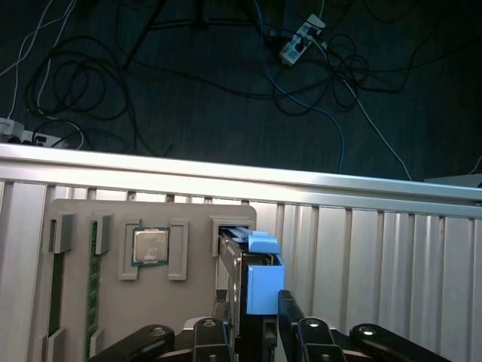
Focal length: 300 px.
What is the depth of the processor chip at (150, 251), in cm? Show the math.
Actual span: about 3.7 cm
Edges: (150, 228), (150, 265)
Apparent span = 265 - 228 = 37 px
Distance = focal length * actual span / apparent span = 300 * 3.7 / 37 = 30.0 cm
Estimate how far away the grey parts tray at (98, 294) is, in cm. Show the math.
Actual span: about 17.7 cm
Edges: (37, 280), (215, 286)
Apparent span = sqrt((215 - 37)^2 + (286 - 280)^2) = 178 px
Distance = focal length * actual span / apparent span = 300 * 17.7 / 178 = 29.8 cm
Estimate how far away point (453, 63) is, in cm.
129.8
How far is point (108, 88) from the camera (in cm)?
112.8
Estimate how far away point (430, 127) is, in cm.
127.3
